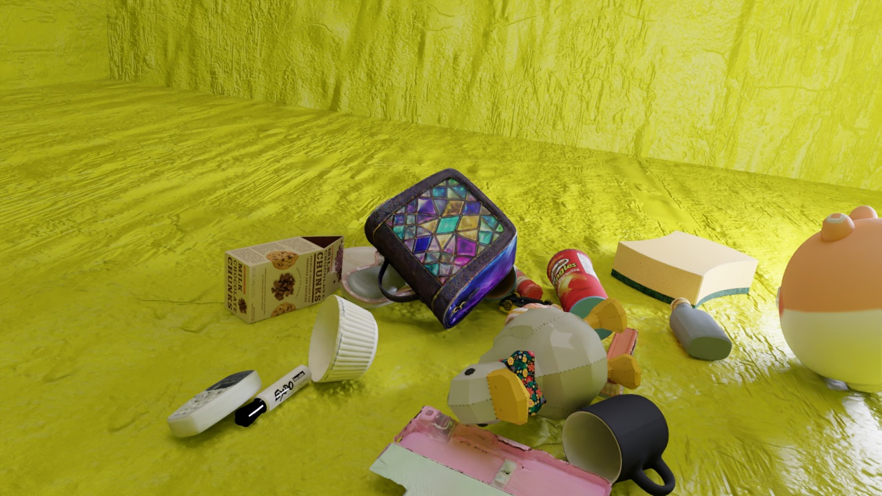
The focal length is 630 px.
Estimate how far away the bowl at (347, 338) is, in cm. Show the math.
Edge pixels: (335, 295), (335, 381)
Actual size ≈ 11.4 cm
Size in the image = 381 − 295 = 86 px
Distance from the camera = focal length × actual size ÷ size in the image = 630 × 11.4 ÷ 86 = 83.5 cm
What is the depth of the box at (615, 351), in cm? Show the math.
Edge pixels: (626, 328), (615, 396)
Actual size ≈ 10.2 cm
Size in the image = √((626 − 615)² + (396 − 328)²) = 69 px
Distance from the camera = focal length × actual size ÷ size in the image = 630 × 10.2 ÷ 69 = 93.1 cm
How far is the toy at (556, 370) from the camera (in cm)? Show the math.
Edge pixels: (447, 398), (640, 372)
Actual size ≈ 24.0 cm
Size in the image = √((640 − 447)² + (398 − 372)²) = 195 px
Distance from the camera = focal length × actual size ÷ size in the image = 630 × 24.0 ÷ 195 = 77.5 cm
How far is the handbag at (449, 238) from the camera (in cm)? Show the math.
Edge pixels: (385, 297), (487, 196)
Actual size ≈ 23.2 cm
Size in the image = √((487 − 385)² + (297 − 196)²) = 144 px
Distance from the camera = focal length × actual size ÷ size in the image = 630 × 23.2 ÷ 144 = 101.5 cm
